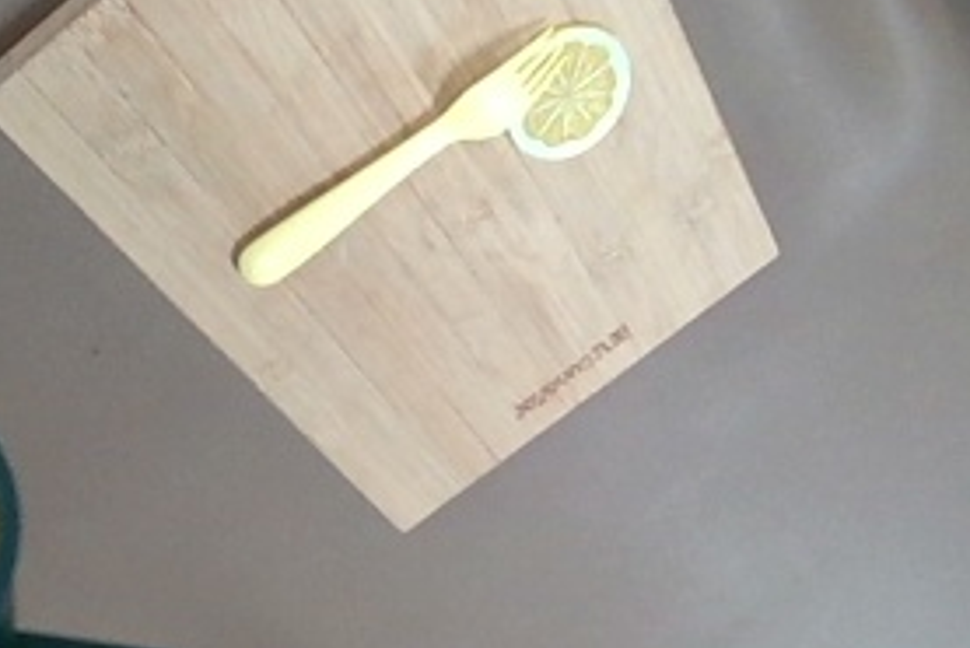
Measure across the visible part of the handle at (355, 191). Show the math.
Real size ≈ 10.1 cm
Endpoints: (246, 274), (442, 127)
Size in pixels = √((442 - 246)² + (274 - 127)²) = 245 px
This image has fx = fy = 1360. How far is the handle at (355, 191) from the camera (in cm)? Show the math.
Depth = focal length · real size / size in pixels = 1360 · 10.1 / 245 = 56.1 cm
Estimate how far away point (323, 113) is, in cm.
53.8
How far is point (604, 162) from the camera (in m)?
0.60
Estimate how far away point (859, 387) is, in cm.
80.0
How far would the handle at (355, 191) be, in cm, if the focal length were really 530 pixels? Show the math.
Depth = focal length · real size / size in pixels = 530 · 10.1 / 245 = 21.8 cm
